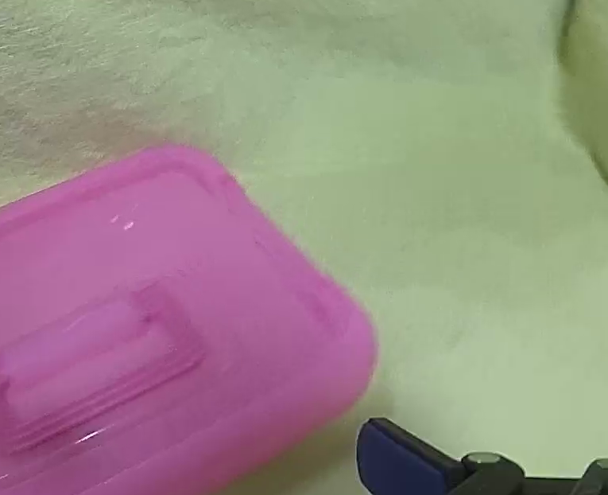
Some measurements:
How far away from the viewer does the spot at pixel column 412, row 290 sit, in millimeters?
roughly 316 mm
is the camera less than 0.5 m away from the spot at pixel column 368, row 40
yes
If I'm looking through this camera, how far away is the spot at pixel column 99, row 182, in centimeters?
roughly 30.5 cm
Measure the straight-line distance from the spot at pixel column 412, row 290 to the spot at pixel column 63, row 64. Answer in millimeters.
roughly 214 mm
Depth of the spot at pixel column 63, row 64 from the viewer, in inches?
roughly 10.5 in
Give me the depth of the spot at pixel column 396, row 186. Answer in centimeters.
roughly 38.1 cm
